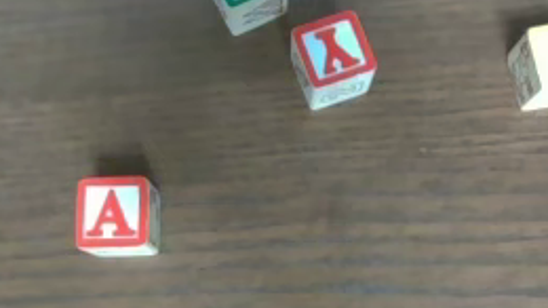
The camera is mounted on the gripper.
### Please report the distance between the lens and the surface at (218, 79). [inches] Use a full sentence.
The camera sees the surface at (218, 79) at a depth of 13.2in.

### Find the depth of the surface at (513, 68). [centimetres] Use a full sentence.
Relative to the camera, the surface at (513, 68) sits at a depth of 33.0cm.

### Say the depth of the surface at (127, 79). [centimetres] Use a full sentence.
The surface at (127, 79) is at a depth of 33.5cm.

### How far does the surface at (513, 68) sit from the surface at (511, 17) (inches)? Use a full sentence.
The surface at (513, 68) lies at a distance from the surface at (511, 17) of about 1.1in.

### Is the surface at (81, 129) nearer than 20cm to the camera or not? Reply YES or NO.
NO

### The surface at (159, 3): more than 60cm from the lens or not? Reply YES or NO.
NO

